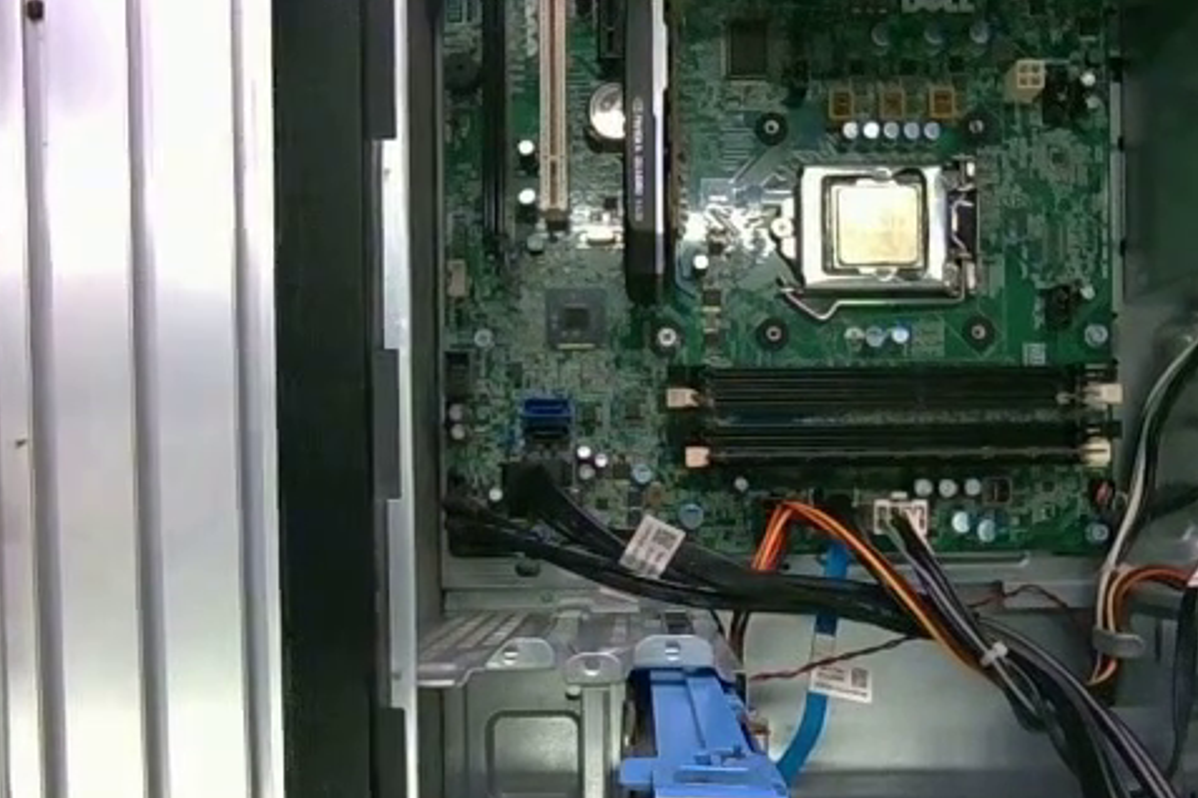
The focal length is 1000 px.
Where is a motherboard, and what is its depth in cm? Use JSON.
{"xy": [777, 156], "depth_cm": 36.2}
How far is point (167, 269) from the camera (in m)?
0.381
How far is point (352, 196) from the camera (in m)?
0.204
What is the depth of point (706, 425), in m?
0.352
